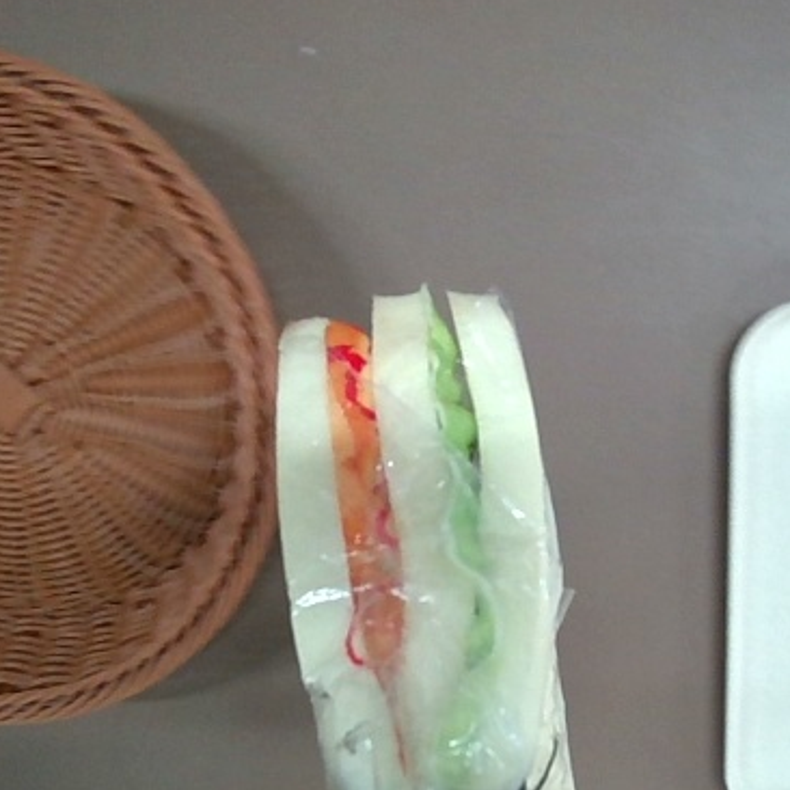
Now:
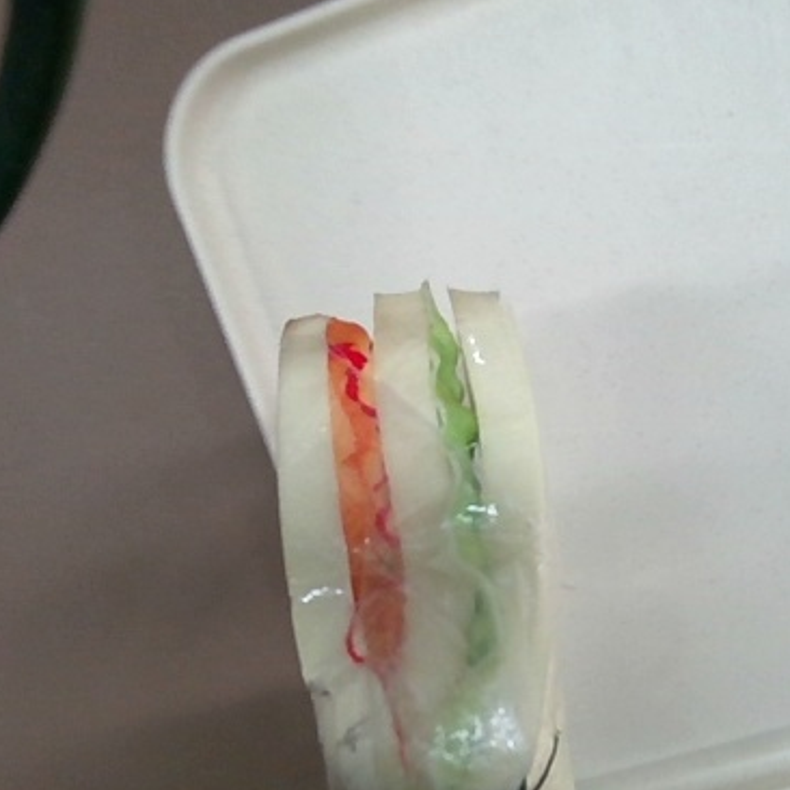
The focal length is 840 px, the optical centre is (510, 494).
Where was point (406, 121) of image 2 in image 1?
out of view
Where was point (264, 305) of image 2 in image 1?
[753, 445]
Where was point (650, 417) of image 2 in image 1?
out of view
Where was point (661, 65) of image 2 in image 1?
out of view
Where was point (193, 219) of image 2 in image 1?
[737, 385]
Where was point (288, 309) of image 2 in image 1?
[765, 452]
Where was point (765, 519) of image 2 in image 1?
out of view
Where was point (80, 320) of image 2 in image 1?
[625, 416]
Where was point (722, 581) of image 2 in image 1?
out of view
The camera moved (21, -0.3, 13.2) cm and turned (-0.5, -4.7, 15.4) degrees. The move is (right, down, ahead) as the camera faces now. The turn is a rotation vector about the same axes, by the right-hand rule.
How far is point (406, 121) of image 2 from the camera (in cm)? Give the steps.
Match in image 1: out of view, so can't triangulate
Depth by eye ~ 23.9 cm
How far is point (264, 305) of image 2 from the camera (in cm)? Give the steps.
Match in image 1: (753, 445)
Lens distortion: small
Without the rotation = (753, 445) rotated by (0.5, 4.7, -15.4) degrees = (805, 362)
Parallax in x = 805 - 264 = 541 px
Pixels from centre = 805 - 510 = 295 px
Depth = (focal length * move right - pixels from centre * move ahead) / parallax = (840 * 21 - 295 * 13.2) / 541 = (17640 - 3894) / 541 = 13746 / 541 = 25.4 cm
